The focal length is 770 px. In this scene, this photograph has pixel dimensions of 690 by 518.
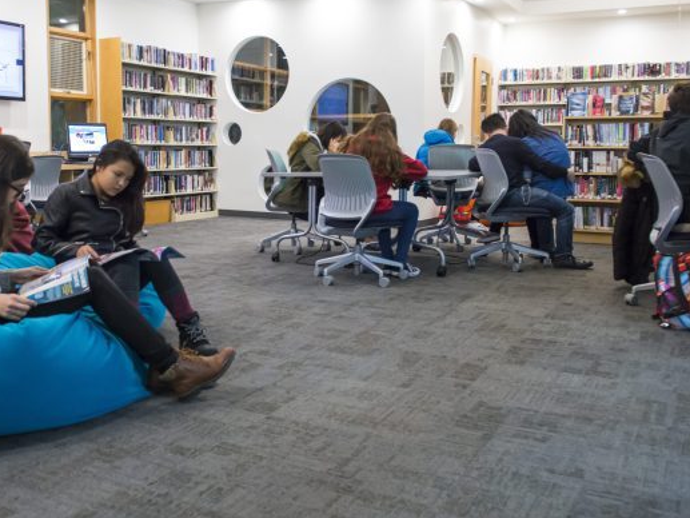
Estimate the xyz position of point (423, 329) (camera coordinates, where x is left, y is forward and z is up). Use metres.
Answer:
(-0.41, 4.06, -0.37)

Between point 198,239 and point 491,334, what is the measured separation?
14.5 feet

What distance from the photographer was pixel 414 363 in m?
3.42

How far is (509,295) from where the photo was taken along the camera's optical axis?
502cm

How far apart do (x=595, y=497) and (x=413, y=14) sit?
764 centimetres

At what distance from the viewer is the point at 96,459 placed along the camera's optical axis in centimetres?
231

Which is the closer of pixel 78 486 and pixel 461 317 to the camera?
pixel 78 486

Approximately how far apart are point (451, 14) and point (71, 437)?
8326 mm

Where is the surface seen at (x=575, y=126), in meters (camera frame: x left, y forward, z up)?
(-2.66, 8.95, 1.54)

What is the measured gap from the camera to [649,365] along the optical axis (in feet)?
11.4

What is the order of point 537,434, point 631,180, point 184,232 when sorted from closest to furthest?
point 537,434 < point 631,180 < point 184,232

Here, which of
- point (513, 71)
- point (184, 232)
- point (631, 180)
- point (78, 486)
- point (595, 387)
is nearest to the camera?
point (78, 486)

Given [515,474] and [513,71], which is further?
[513,71]

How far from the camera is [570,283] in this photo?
551cm

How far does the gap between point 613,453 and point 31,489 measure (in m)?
1.74

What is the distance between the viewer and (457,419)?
107 inches

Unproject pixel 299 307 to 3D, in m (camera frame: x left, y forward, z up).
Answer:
(0.27, 4.52, -0.29)

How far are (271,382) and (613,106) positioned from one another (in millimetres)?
6778

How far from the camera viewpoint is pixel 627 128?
8.72 meters

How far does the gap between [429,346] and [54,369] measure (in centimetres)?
187

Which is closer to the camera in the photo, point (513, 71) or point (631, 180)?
point (631, 180)

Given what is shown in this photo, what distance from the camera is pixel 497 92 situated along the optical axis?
11174 mm

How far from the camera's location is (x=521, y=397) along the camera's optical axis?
2994 mm
